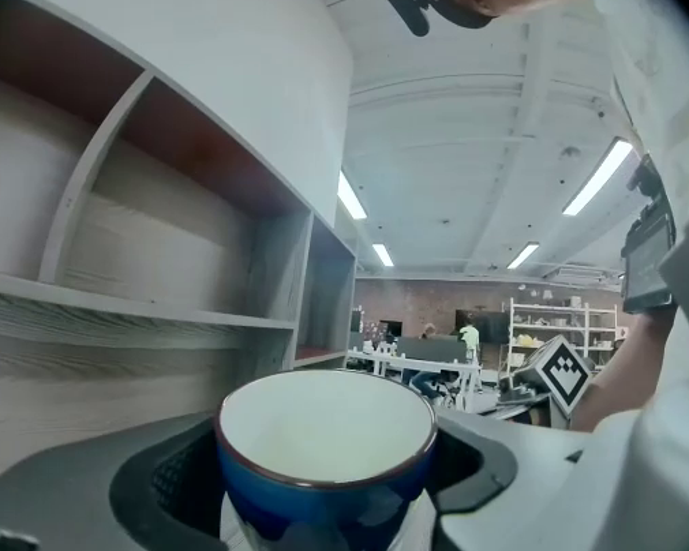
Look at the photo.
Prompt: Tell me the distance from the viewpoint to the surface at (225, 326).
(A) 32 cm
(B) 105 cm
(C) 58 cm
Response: A

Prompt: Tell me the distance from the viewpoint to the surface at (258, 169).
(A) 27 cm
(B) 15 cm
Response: A

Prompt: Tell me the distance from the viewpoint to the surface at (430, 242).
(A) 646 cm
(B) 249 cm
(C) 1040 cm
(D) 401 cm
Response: D

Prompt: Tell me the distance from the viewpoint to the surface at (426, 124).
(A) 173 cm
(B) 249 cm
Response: A

